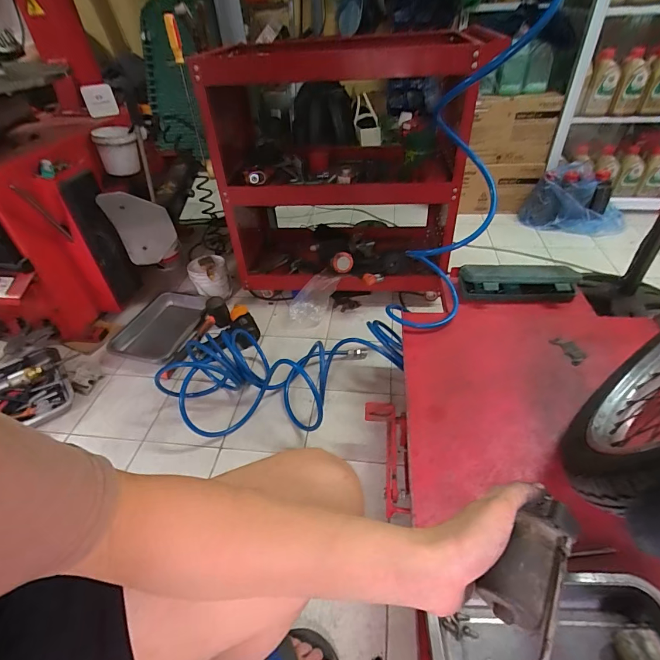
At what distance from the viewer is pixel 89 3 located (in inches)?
75.18

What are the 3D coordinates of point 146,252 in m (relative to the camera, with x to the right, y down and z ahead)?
(-0.568, -0.240, 1.186)

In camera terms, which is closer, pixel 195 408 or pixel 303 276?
pixel 195 408

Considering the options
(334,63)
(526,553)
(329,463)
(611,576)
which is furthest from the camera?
(334,63)

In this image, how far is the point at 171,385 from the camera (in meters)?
1.08

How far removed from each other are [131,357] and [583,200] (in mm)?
1791

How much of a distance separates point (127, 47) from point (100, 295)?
1.71m

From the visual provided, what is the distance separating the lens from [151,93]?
2.04 m

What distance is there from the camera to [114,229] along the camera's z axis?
3.651ft

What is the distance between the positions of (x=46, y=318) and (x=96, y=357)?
0.20 metres

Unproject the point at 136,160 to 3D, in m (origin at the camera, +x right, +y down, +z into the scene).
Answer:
(-0.594, -0.519, 1.173)

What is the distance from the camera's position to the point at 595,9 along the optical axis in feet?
4.25

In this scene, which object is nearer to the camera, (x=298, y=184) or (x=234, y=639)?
(x=234, y=639)

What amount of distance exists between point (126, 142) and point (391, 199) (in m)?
0.80

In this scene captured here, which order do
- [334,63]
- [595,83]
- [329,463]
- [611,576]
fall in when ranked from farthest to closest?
1. [595,83]
2. [334,63]
3. [611,576]
4. [329,463]

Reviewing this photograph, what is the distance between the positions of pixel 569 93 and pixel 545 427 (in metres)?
1.48

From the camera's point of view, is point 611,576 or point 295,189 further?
point 295,189

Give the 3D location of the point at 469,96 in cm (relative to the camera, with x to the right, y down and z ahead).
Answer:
(34.6, -57.9, 94.9)

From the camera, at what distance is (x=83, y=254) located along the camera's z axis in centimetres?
109.8

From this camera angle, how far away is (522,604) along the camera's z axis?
288mm

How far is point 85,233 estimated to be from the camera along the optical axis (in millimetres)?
1079

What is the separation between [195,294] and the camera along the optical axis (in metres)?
1.35

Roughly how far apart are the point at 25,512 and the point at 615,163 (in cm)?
214.8
